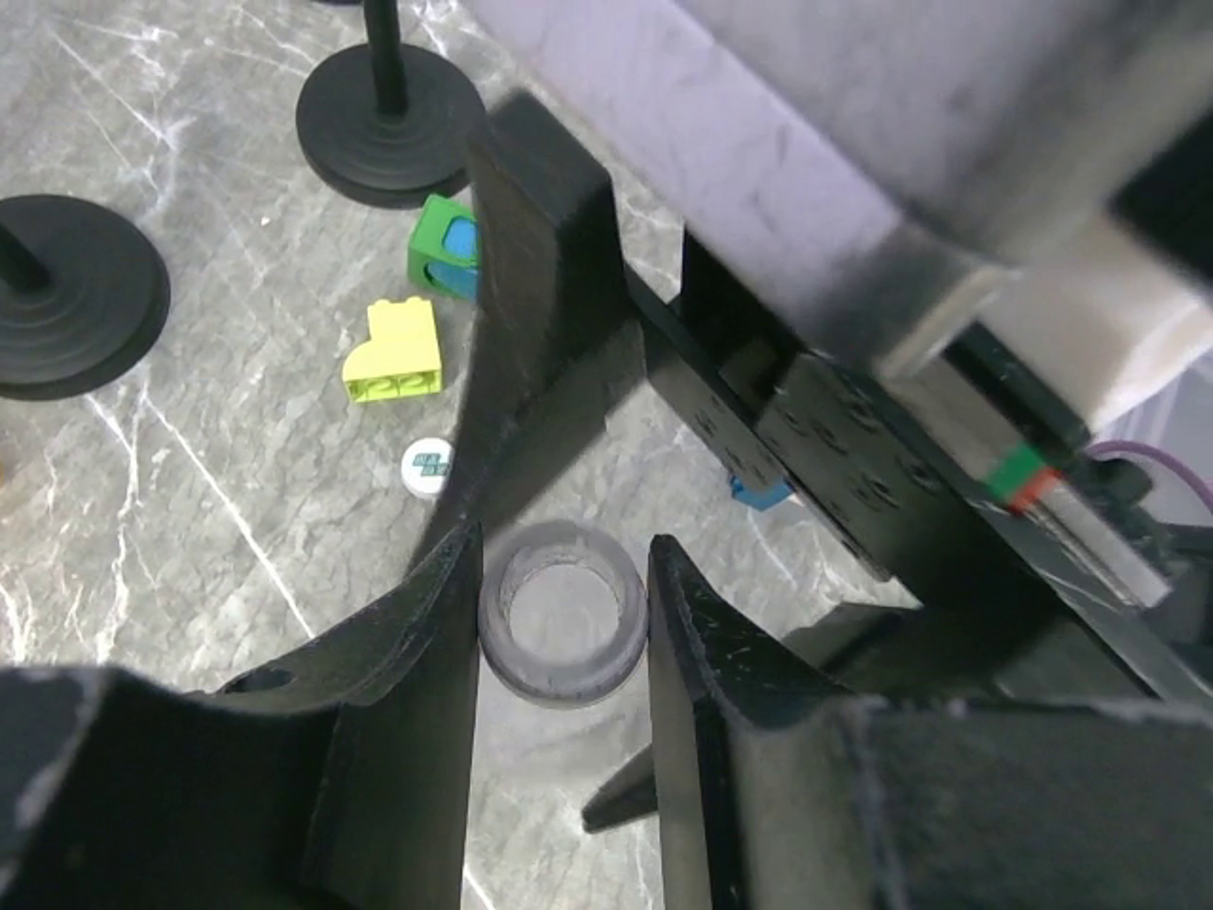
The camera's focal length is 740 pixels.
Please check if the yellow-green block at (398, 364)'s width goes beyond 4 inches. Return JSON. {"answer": false}
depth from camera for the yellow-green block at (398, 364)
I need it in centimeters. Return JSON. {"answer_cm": 36.5}
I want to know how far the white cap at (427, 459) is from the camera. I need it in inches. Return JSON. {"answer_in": 14.7}
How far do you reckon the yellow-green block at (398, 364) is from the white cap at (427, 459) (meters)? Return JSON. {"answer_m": 0.049}
